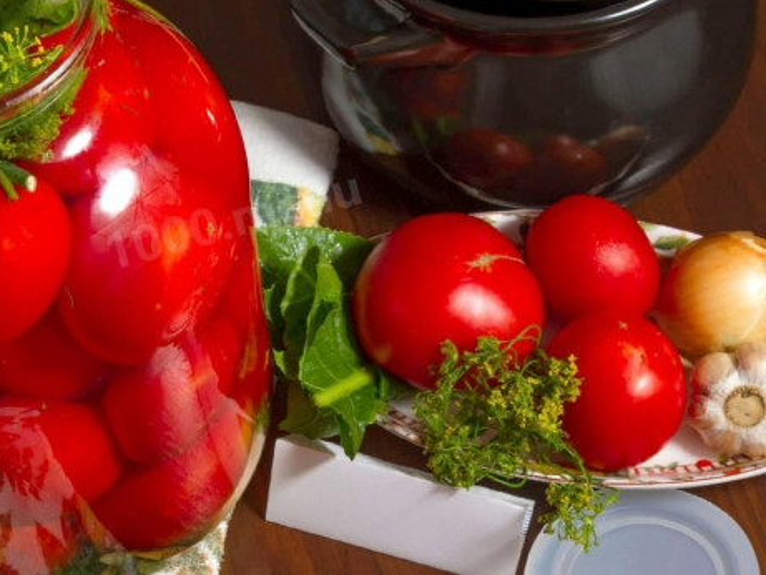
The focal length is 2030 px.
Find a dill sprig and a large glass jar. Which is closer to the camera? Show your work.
Dill sprig: at (510, 431), depth ≈ 72.4 cm
Large glass jar: at (7, 248), depth ≈ 59.5 cm
Depths: 59.5 < 72.4
Answer: large glass jar
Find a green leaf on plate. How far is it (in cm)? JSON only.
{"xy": [319, 333], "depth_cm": 75.1}
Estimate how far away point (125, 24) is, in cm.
64.7
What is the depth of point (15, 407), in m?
0.630
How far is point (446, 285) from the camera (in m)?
0.742
